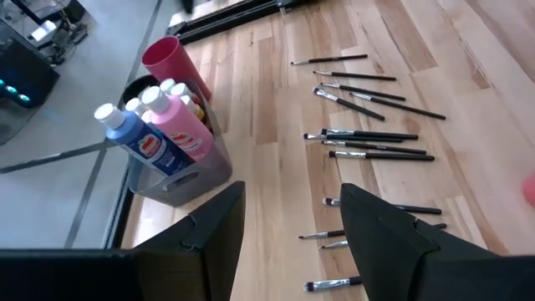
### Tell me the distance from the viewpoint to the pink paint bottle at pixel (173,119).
Approximately 348 mm

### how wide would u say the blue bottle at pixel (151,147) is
Approximately 41 mm

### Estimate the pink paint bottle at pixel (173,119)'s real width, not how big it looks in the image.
Approximately 45 mm

